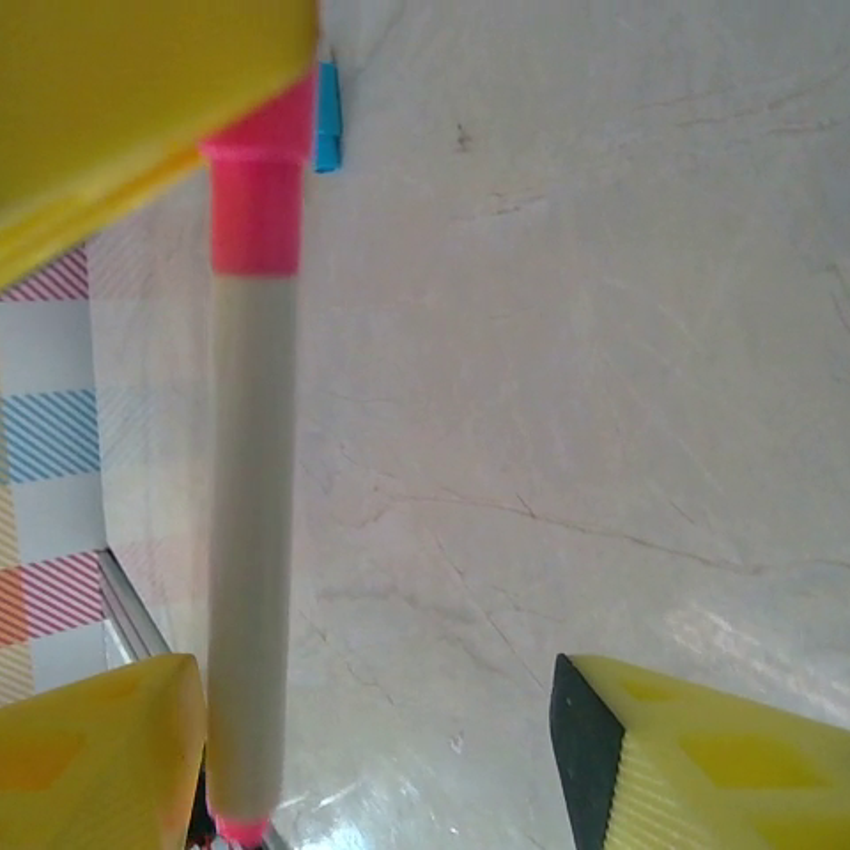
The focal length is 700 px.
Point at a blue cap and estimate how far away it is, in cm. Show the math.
Position in the image: (330, 123)
Edges: (327, 62), (327, 172)
Span in the image = 172 − 62 = 110 px
Physical span ≈ 3.6 cm
Depth = focal length × physical span / span in the image = 700 × 3.6 / 110 = 22.9 cm
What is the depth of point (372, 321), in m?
0.240
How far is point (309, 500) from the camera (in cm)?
29.7
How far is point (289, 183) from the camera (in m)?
0.065
